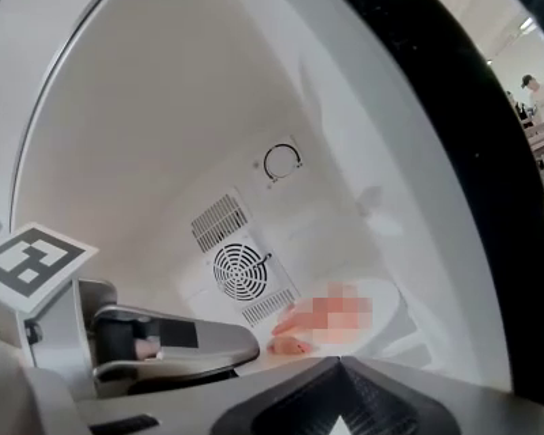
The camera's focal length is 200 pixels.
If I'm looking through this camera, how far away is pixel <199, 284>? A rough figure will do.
31 cm, roughly.
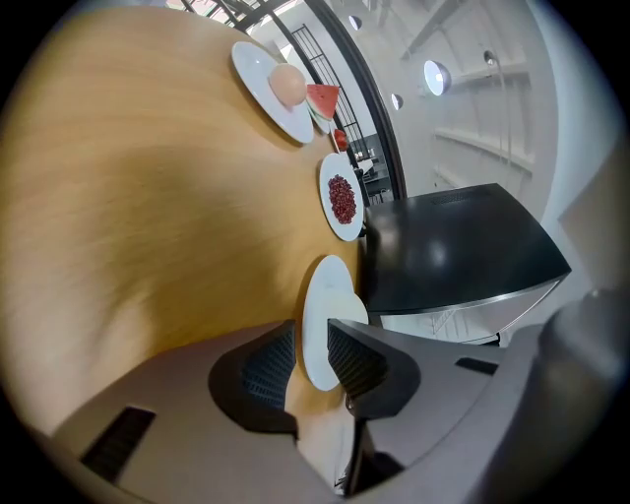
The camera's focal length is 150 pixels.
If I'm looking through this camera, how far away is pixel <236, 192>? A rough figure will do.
8 cm, roughly.
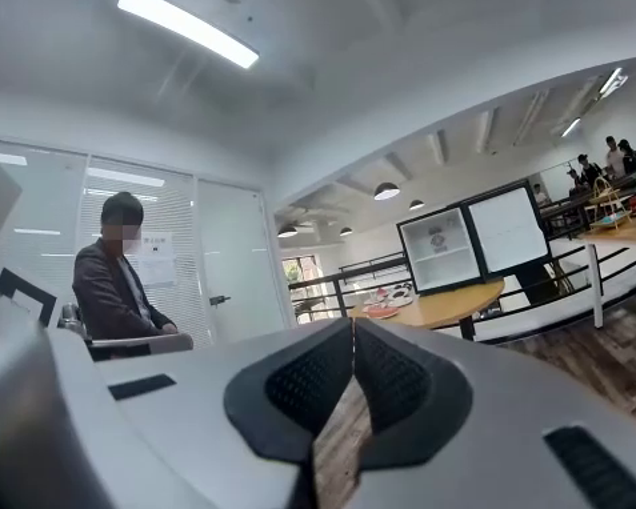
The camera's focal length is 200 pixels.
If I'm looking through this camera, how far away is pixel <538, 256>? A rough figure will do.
63 cm, roughly.
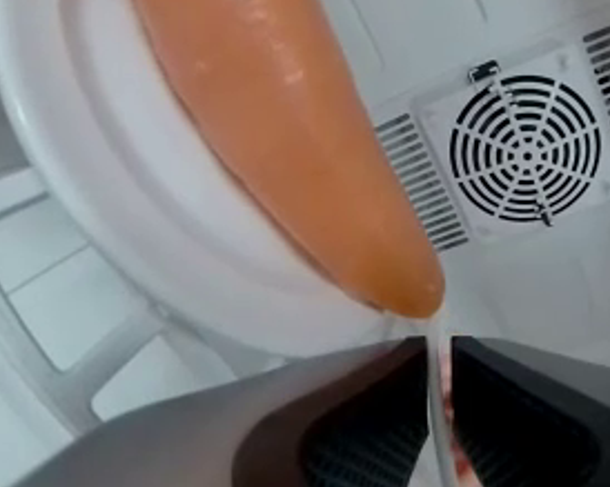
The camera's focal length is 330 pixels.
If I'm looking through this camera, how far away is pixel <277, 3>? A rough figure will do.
7 cm, roughly.
